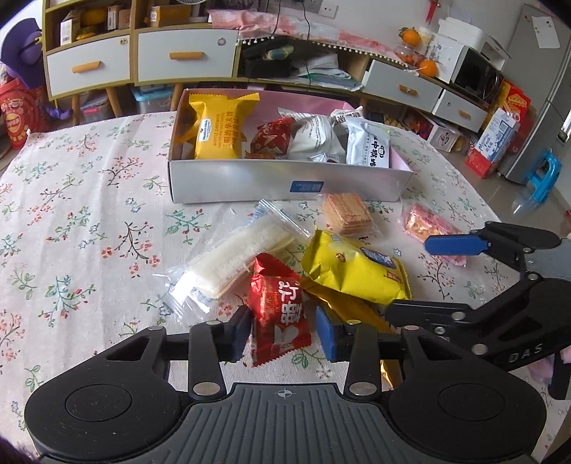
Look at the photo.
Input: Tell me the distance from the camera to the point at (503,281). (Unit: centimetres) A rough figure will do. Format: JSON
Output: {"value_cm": 25}
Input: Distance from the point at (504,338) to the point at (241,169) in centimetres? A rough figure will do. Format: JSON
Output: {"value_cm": 22}
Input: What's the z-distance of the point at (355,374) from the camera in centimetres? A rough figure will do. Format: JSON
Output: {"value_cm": 7}
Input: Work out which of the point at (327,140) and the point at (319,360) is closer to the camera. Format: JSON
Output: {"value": "point at (319,360)"}
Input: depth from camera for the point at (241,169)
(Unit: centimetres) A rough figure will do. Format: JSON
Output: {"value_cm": 21}
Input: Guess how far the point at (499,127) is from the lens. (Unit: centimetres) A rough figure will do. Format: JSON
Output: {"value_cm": 106}
